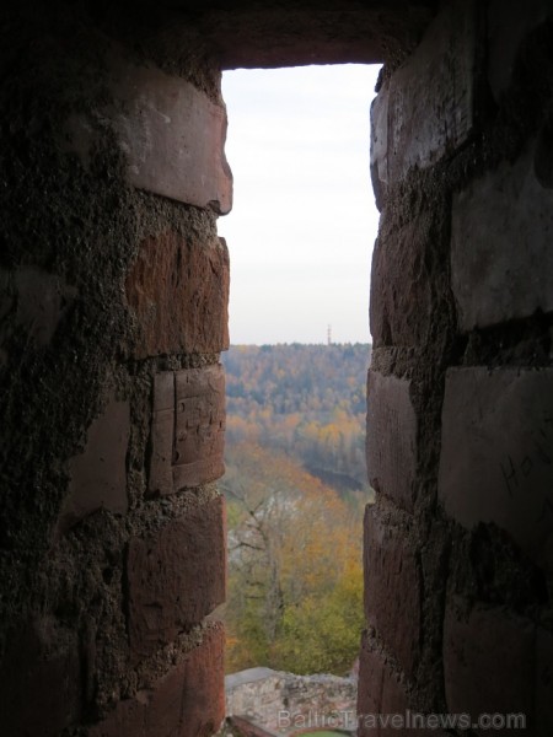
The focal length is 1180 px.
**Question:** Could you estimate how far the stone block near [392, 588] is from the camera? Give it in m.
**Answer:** It's about 0.752m away.

